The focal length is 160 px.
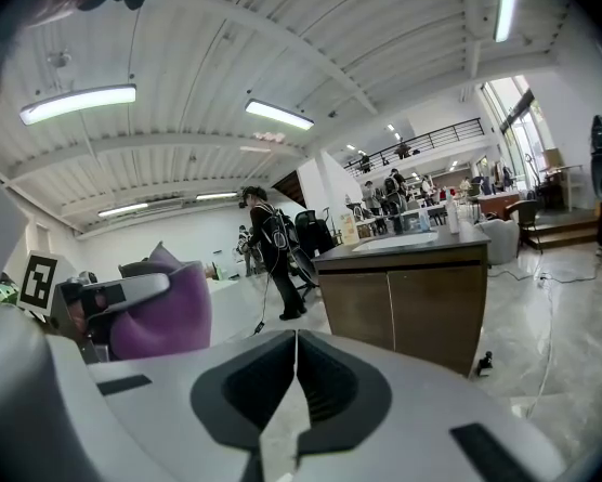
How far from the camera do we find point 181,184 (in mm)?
3428

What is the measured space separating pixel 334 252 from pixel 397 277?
0.398 m

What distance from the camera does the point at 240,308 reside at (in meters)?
1.830

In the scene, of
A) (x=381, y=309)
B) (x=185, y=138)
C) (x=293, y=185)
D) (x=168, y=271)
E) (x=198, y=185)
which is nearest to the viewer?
(x=168, y=271)

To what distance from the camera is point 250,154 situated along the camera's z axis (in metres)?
3.470

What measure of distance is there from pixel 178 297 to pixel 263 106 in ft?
8.018

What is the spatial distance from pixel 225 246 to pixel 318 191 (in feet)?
10.924

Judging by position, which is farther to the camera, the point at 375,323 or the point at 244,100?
the point at 244,100

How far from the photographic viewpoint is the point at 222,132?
2414 mm

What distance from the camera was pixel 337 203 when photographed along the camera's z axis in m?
3.755

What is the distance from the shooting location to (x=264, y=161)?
3.716 metres

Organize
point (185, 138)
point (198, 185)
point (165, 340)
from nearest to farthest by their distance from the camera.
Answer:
point (165, 340) < point (185, 138) < point (198, 185)

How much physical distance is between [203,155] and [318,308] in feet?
11.464

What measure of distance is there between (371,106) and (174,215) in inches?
216.30

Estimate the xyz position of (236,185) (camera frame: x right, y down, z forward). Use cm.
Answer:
(-185.4, -161.9, 447.0)

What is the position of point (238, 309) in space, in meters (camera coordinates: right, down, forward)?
(-0.748, 0.818, 1.802)

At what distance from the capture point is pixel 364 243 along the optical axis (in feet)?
3.307

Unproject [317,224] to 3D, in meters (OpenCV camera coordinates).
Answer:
(0.218, -0.211, 2.120)

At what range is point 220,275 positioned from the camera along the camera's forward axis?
2.292 metres

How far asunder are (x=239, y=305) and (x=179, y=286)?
1909 mm

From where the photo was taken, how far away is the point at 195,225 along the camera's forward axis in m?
4.465

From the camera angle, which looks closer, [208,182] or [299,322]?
[299,322]
